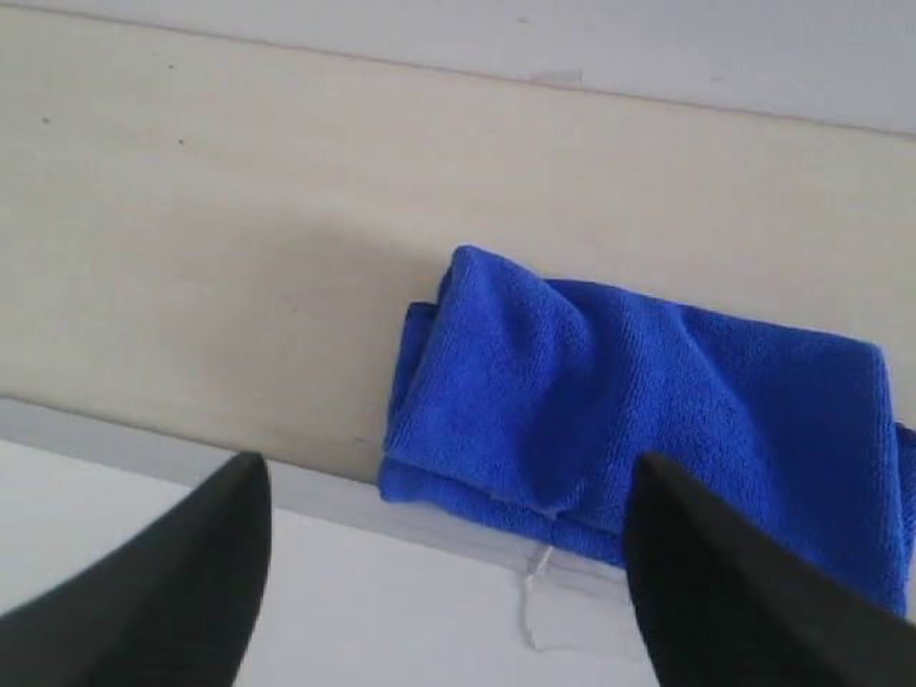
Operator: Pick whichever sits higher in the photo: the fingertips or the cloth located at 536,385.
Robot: the cloth located at 536,385
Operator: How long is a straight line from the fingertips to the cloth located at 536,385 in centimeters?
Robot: about 9.7 cm
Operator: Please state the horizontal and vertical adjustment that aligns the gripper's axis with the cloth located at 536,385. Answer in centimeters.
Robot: right: 2.6 cm, down: 2.3 cm
